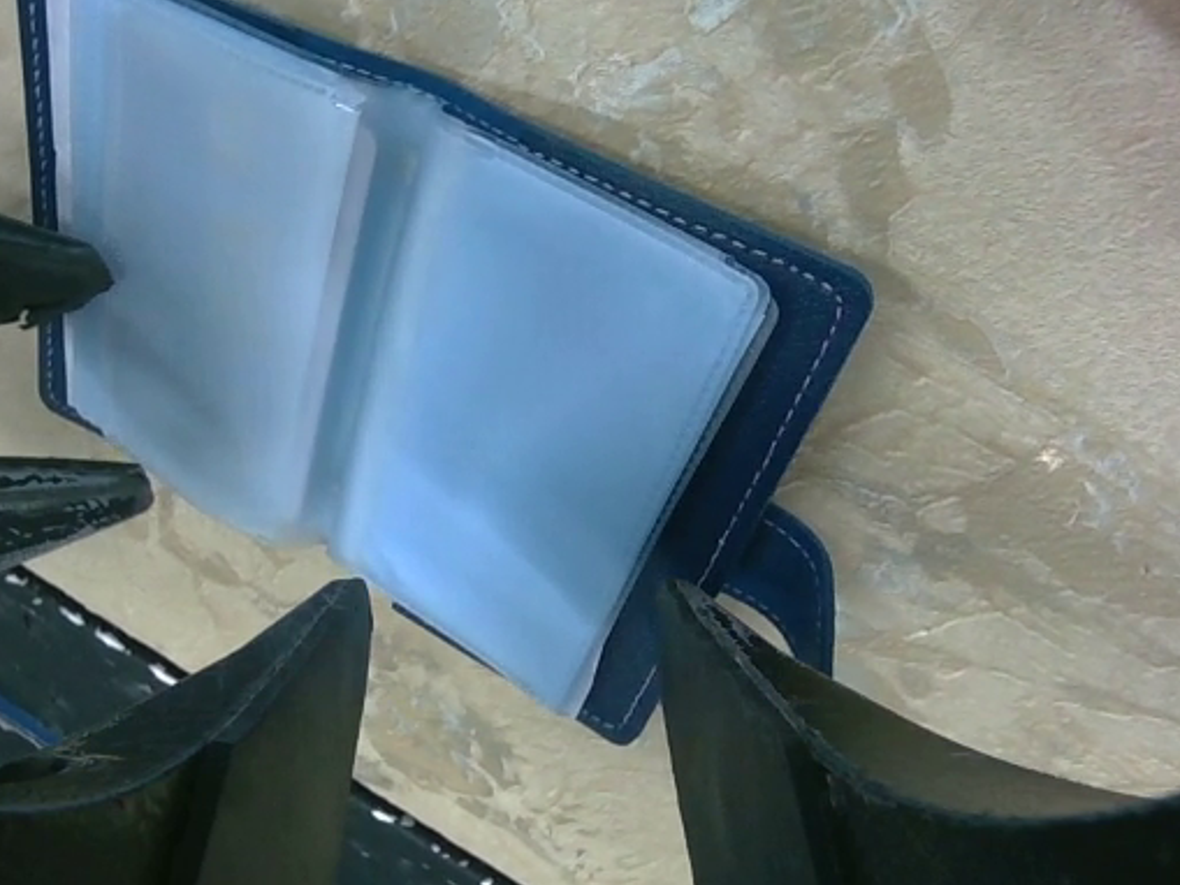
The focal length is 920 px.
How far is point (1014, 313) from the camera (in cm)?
13.3
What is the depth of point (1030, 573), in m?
0.150
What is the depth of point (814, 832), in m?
0.070
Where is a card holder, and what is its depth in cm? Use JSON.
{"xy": [413, 337], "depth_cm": 16.0}
